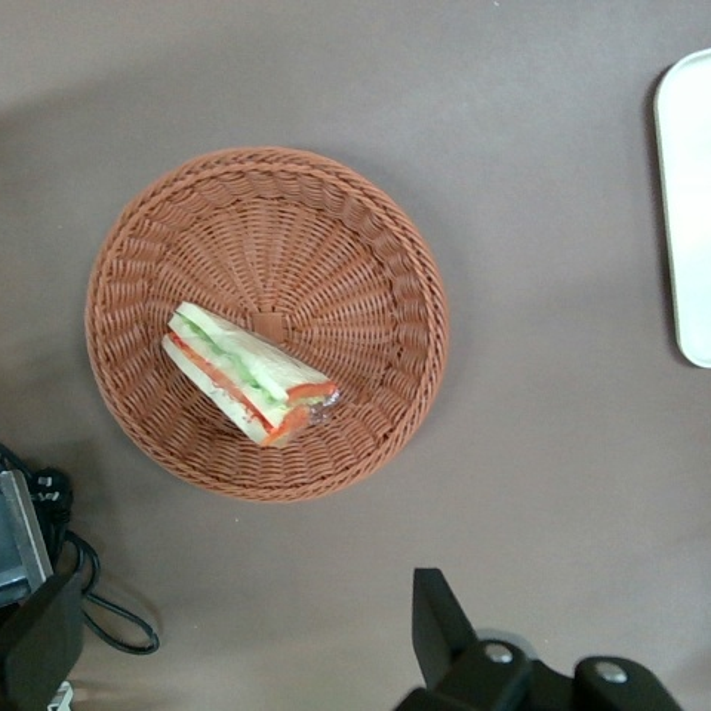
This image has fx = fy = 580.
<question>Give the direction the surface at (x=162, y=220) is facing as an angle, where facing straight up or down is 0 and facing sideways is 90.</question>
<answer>59°</answer>
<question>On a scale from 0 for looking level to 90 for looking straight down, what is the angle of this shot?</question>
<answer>75°</answer>
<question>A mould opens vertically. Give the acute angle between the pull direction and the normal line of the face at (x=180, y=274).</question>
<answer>8°</answer>
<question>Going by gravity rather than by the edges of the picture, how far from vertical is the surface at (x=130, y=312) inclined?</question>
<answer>30°</answer>
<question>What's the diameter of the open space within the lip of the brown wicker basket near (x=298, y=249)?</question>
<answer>27.3 centimetres</answer>
